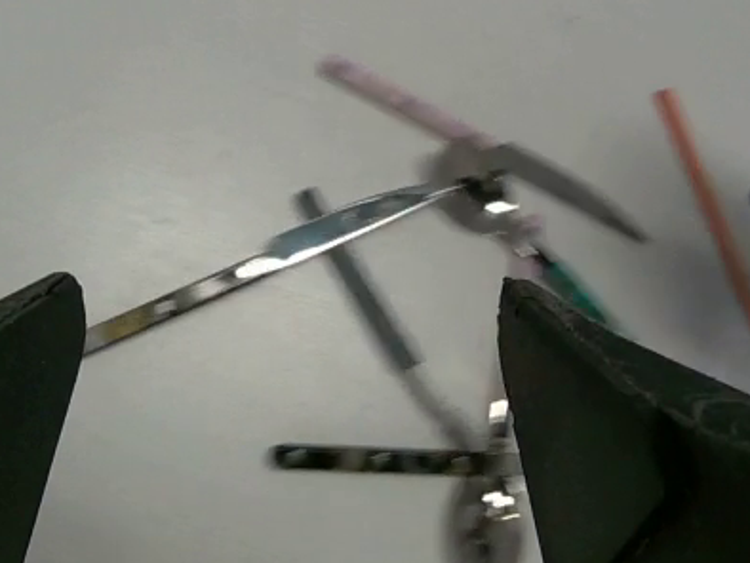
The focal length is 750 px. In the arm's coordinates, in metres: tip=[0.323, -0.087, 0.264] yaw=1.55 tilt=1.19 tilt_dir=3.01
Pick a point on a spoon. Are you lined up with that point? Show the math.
Spoon: at (482, 533)
Going straight down, the gripper lands at: (177, 376)
Gap right in the image ≈ 0.166 m
Gap up in the image ≈ -0.081 m
Image right, in the arm's axes = (cos(yaw), sin(yaw)) = (cos(1.55), sin(1.55)) = (0.021, 1.000)
Image up, in the arm's axes = (-sin(yaw), cos(yaw)) = (-1.000, 0.021)
Move = gap right * image right + gap up * image up = 0.166 * (0.021, 1.000) + (-0.081) * (-1.000, 0.021) = (0.084, 0.164) m
Target = tip + move = (0.323, -0.087) + (0.084, 0.164) = (0.407, 0.077) m
Length of the move = sqrt(0.084^2 + 0.164^2) = 0.184 m
Lined up (within 0.02 m)? 0.184 >= 0.02, so no
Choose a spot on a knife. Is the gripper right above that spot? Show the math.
Knife: at (275, 255)
Going straight down, the gripper lands at: (177, 376)
Gap right in the image ≈ 0.050 m
Gap up in the image ≈ 0.067 m
Image right, in the arm's axes = (cos(yaw), sin(yaw)) = (cos(1.55), sin(1.55)) = (0.021, 1.000)
Image up, in the arm's axes = (-sin(yaw), cos(yaw)) = (-1.000, 0.021)
Move = gap right * image right + gap up * image up = 0.050 * (0.021, 1.000) + 0.067 * (-1.000, 0.021) = (-0.066, 0.051) m
Target = tip + move = (0.323, -0.087) + (-0.066, 0.051) = (0.257, -0.036) m
Length of the move = sqrt((-0.066)^2 + 0.051^2) = 0.083 m
Lined up (within 0.02 m)? 0.083 >= 0.02, so no
